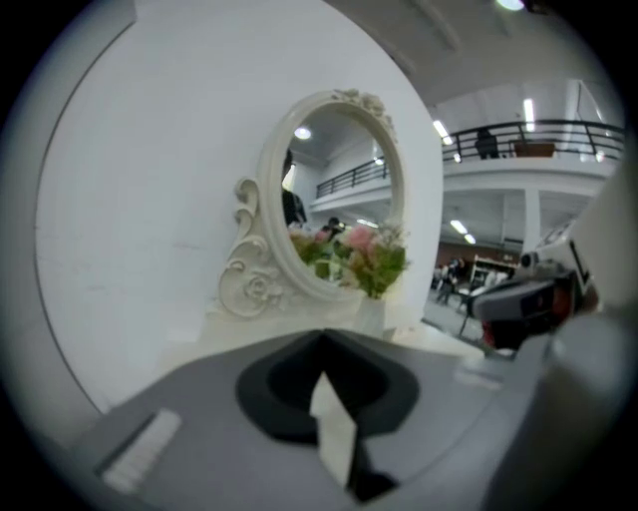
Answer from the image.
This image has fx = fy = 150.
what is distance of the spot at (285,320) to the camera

~36.5 cm

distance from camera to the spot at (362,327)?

~27.7 cm

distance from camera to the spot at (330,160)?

~38.7 cm

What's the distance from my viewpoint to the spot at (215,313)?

~28.4 cm

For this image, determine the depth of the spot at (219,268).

~30.0 cm

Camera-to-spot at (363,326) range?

~27.7 cm

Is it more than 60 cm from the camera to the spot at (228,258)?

no

